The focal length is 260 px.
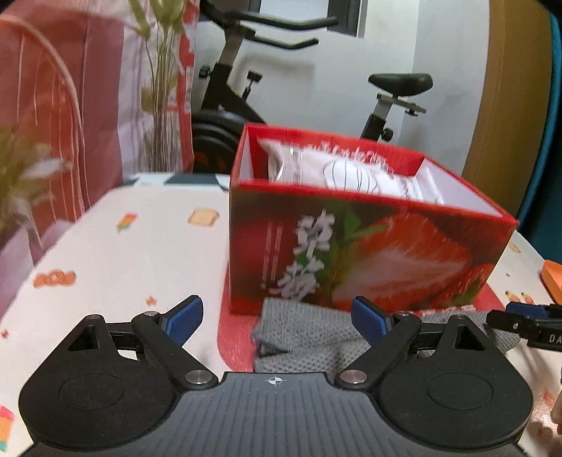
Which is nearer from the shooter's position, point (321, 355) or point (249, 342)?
point (321, 355)

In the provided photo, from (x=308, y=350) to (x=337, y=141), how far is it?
0.969ft

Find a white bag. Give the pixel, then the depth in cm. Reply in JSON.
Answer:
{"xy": [351, 172], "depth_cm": 31.6}

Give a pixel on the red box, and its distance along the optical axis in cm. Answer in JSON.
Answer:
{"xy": [351, 253], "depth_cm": 19.6}

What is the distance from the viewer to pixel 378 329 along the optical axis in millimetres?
105

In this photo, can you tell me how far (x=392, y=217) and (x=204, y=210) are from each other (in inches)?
11.06

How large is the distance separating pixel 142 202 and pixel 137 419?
0.40 metres

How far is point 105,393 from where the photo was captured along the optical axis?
43 mm

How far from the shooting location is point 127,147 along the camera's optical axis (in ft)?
1.42

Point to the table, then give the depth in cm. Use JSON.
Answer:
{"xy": [123, 253], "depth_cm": 27.5}

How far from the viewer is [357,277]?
8.30 inches

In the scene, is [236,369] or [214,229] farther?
[214,229]

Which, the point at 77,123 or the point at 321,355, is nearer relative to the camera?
the point at 321,355

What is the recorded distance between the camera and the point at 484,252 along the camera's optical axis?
210 millimetres

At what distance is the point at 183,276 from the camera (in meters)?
0.26

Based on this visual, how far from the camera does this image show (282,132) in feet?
1.15

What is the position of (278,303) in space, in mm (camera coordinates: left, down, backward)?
(-2, 51, -194)

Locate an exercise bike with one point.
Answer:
[246,88]

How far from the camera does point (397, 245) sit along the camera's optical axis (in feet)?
0.64

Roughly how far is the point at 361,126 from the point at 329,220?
1093mm

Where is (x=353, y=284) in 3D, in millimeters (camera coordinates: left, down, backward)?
(-66, 41, -215)
